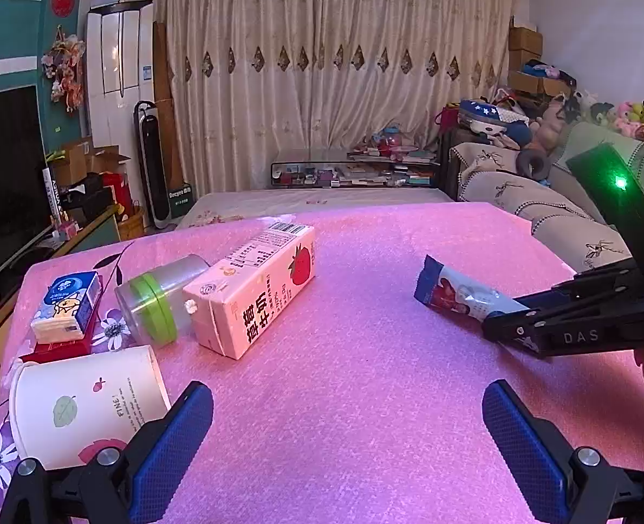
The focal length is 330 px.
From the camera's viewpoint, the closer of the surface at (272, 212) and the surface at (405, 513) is the surface at (405, 513).
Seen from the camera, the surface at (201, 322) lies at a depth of 202 mm.
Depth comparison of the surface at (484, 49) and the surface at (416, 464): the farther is the surface at (484, 49).
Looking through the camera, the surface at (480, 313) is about 221 mm away.
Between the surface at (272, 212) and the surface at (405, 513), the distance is 1888 mm.
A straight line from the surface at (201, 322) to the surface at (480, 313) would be 194 mm long.
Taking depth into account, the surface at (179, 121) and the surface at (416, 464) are 2834 mm apart.
